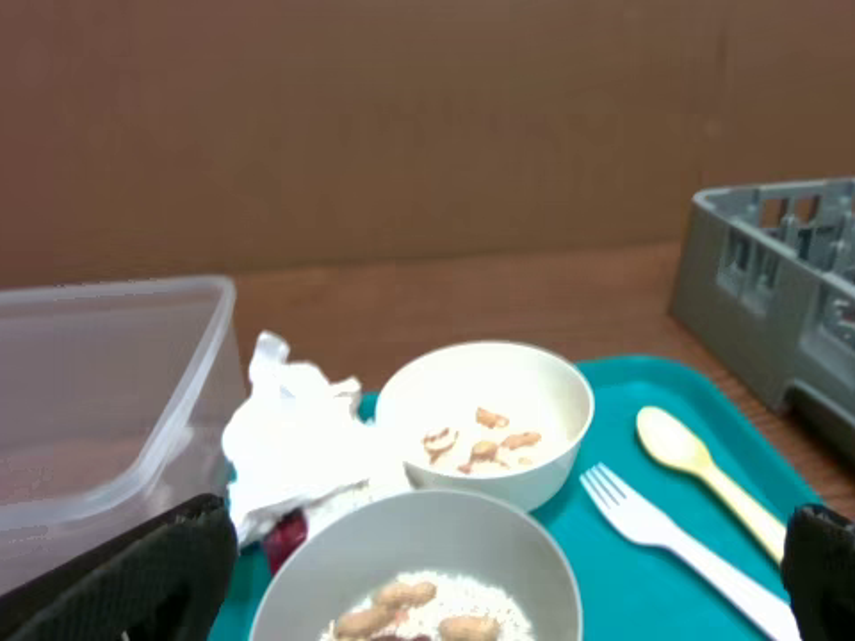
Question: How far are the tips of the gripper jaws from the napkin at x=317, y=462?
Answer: My estimate: 0.200 meters.

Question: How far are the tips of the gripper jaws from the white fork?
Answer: My estimate: 0.224 meters.

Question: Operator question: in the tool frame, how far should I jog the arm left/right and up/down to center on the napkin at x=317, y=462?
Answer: Move 0.090 meters to the left and 0.106 meters down.

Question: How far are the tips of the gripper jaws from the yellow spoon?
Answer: My estimate: 0.269 meters.

